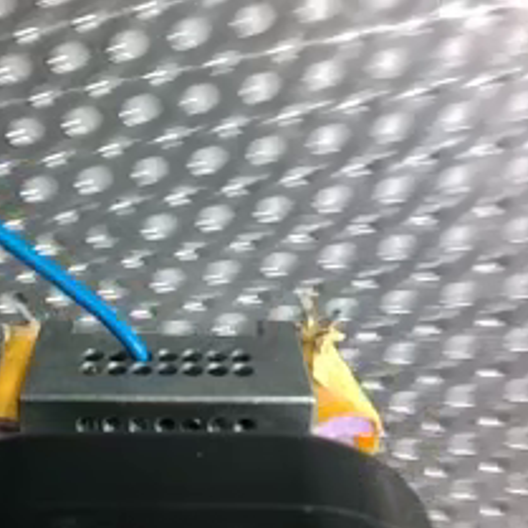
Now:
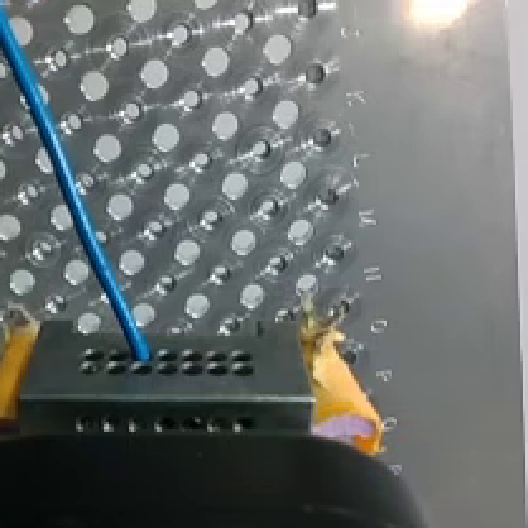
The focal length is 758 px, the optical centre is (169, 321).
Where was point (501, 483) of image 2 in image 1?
out of view
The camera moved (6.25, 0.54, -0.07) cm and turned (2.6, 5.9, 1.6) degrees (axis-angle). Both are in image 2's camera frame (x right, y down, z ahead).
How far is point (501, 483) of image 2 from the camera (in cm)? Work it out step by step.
Match in image 1: out of view, so can't triangulate
Depth by eye ≈ 32.9 cm
